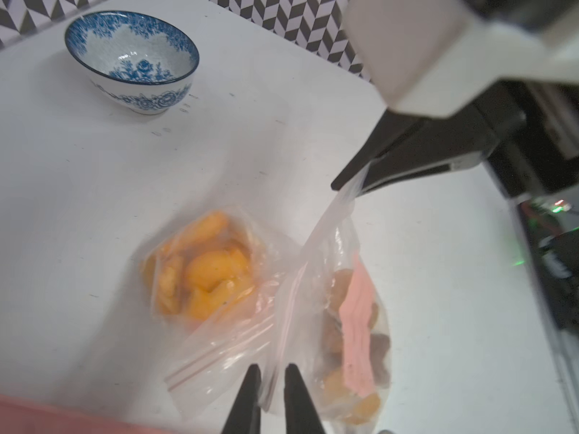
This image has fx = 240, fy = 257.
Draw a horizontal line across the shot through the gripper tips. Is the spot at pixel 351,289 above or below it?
above
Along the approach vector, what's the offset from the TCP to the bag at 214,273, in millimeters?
~85 millimeters
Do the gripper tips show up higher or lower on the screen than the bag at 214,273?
lower
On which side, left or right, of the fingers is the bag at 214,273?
left
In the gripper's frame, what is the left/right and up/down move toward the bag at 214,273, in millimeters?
left: 32 millimeters and down: 22 millimeters
